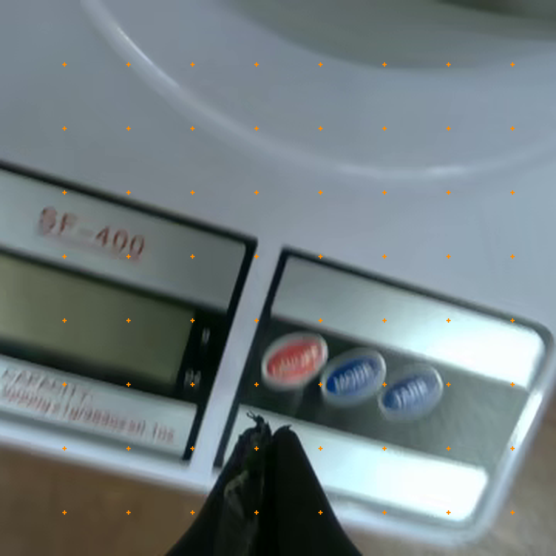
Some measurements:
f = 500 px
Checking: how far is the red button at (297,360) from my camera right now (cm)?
11.6 cm

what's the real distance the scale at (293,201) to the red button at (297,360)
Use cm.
3.6 cm

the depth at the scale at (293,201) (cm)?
11.0 cm

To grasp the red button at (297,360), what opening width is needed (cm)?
1.4 cm

